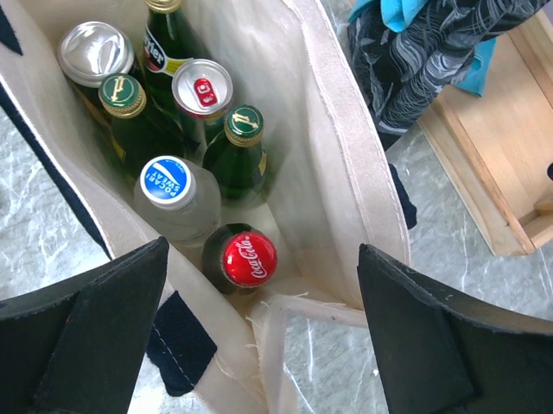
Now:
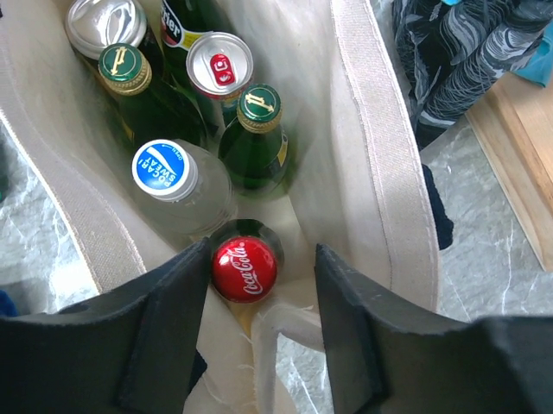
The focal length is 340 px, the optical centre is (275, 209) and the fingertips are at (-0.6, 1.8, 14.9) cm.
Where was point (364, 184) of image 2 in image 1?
[342, 183]
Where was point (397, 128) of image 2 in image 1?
[366, 136]
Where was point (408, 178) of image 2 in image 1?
[378, 175]
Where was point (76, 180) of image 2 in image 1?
[100, 193]
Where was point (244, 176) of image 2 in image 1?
[227, 187]
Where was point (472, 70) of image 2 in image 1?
[417, 86]
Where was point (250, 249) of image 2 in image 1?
[254, 241]
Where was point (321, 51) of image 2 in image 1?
[296, 75]
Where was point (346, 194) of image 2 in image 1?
[327, 194]
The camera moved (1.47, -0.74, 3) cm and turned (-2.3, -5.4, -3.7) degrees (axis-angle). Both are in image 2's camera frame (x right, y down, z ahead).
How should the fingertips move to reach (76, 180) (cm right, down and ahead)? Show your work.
Same point in image 1: (100, 193)
Lens distortion: small
With the camera's turn undone = (100, 193) rotated by (2.3, 5.4, 3.7) degrees = (140, 170)
Disparity in x = 140 − 76 = 64 px
Pixels from centre = 140 − 275 = -135 px
Depth = (focal length × move right − pixels from centre × move ahead) / disparity = (340 × 1.47 − (-135) × 3) / 64 = (499.8 − (-405)) / 64 = 904.8 / 64 = 14.1 cm
Right of the camera = (x − centre x) × depth / focal length = (76 − 275) × 14.1 / 340 = -8.3 cm
Down from the camera = (y − centre y) × depth / focal length = (180 − 209) × 14.1 / 340 = -1.2 cm
Offset = (right, down, depth) − fingertips = (-8.3, -1.2, 14.1) − (-0.6, 1.8, 14.9) = (-7.7, -3.0, -0.8) cm
Between the fingers? no
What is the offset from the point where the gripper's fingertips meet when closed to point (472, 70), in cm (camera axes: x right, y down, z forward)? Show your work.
Same point in image 1: (417, 86)
Lens distortion: small
With the camera's turn undone = (417, 86) rotated by (2.3, 5.4, 3.7) degrees = (468, 75)
Disparity in y = 75 − 70 = 5 px, too small to triangulate
Estimated depth ≈ 21.9 cm
Right of the camera ≈ 12.9 cm
Down from the camera ≈ -9.1 cm
Offset = (right, down, depth) − fingertips = (12.9, -9.1, 21.9) − (-0.6, 1.8, 14.9) = (13.5, -10.9, 7.0) cm
Between the fingers? no
